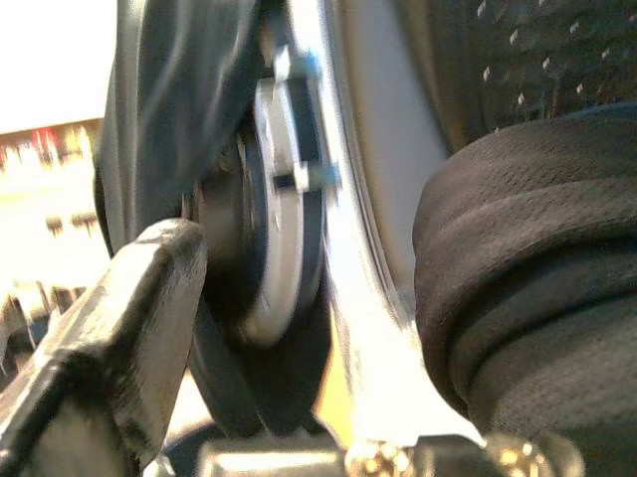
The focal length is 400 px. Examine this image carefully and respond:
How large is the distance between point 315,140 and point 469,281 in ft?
0.722

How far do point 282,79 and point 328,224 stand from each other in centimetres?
10.8

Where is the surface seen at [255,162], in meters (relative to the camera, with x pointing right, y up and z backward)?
(-0.049, 0.056, -0.313)

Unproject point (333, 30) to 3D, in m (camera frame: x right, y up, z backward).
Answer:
(0.010, 0.136, -0.268)

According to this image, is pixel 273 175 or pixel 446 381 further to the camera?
pixel 273 175

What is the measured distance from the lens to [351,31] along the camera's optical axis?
27.8 cm

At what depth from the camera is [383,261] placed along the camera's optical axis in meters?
0.277

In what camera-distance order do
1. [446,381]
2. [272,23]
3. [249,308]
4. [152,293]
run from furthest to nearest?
[249,308] > [272,23] > [446,381] > [152,293]

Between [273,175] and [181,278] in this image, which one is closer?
[181,278]

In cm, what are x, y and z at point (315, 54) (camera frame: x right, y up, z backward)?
(-0.3, 12.1, -27.0)

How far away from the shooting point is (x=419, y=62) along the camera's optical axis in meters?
0.291

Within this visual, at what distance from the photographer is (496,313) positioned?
0.075 meters

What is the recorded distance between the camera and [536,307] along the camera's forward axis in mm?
69

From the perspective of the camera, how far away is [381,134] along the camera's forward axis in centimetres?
28.4

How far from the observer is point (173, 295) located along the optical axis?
0.073 meters

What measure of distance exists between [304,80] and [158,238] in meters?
0.223

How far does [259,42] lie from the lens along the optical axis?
27.7 centimetres

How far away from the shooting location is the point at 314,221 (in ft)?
0.996

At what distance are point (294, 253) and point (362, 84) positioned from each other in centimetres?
13.3

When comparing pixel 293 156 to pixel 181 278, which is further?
pixel 293 156

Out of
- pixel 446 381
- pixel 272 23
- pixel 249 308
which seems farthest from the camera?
pixel 249 308

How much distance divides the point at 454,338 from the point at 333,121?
0.218 meters

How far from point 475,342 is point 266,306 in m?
0.280
